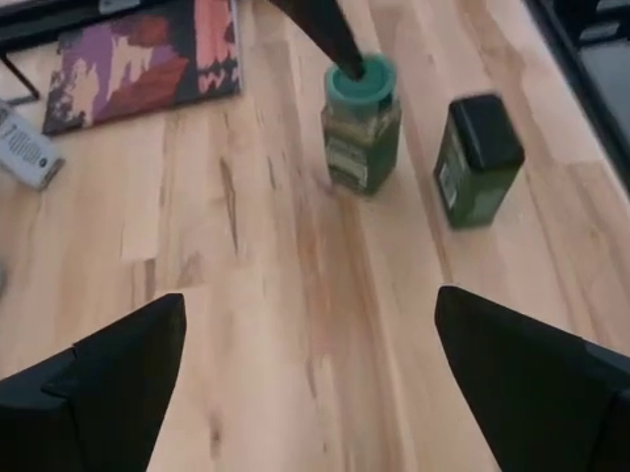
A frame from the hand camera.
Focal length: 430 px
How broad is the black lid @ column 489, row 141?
The real width of the black lid @ column 489, row 141 is roughly 1.1 inches.
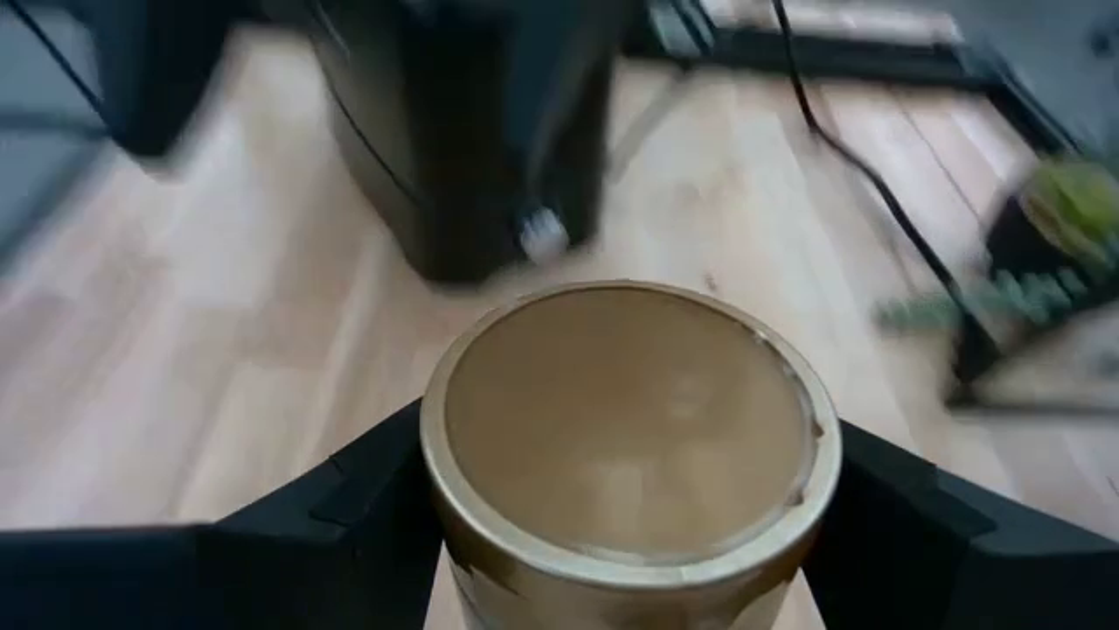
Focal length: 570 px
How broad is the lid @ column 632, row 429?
The real width of the lid @ column 632, row 429 is roughly 2.2 inches.
